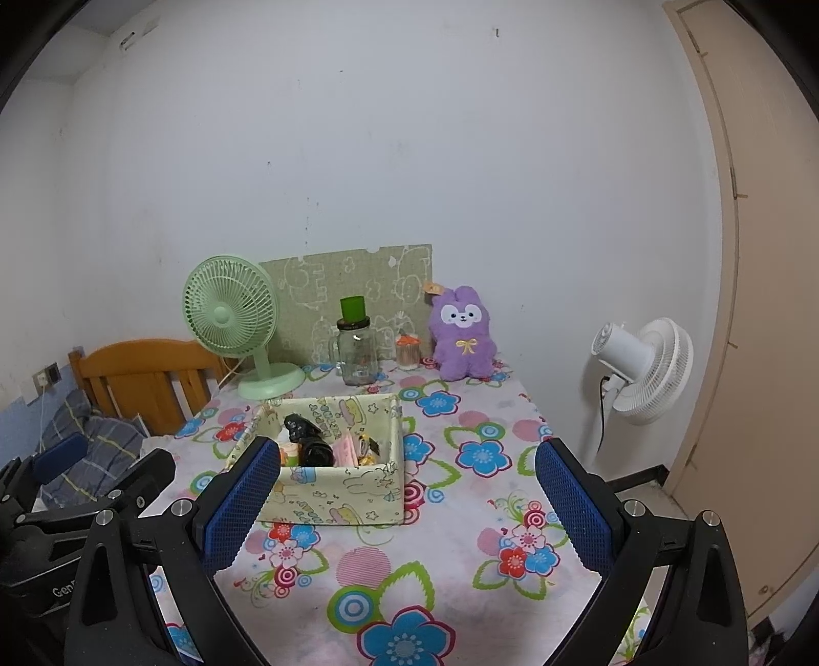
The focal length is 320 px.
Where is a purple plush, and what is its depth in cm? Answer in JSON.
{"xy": [459, 320], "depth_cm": 68.2}
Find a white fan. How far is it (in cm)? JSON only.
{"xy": [649, 363], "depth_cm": 60.5}
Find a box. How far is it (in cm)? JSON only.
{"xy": [308, 496], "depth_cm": 30.6}
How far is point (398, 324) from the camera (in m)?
0.791
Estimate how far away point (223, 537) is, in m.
0.064
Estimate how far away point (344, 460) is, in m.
0.361
